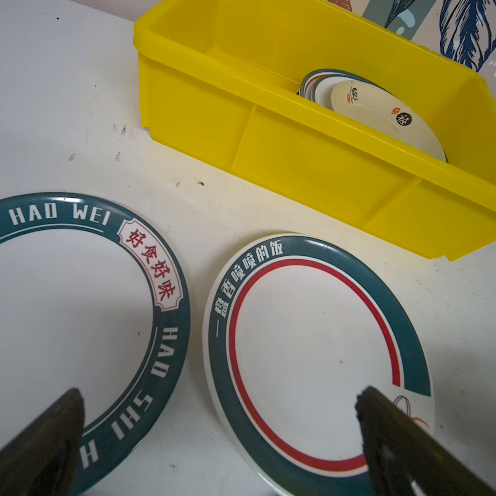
<question>Forward distance along the gripper's axis, fingertips to the red-ringed plate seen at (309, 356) in centimeters? Use a full sentence.</question>
<answer>The forward distance from the fingertips along the gripper's axis to the red-ringed plate is 9.2 centimeters.</answer>
<question>How far do I shift left or right to line up with the red-ringed plate in centimeters? Use a full sentence.</question>
<answer>The left/right displacement of the red-ringed plate relative to the tool tip is 7.1 centimeters to the right.</answer>
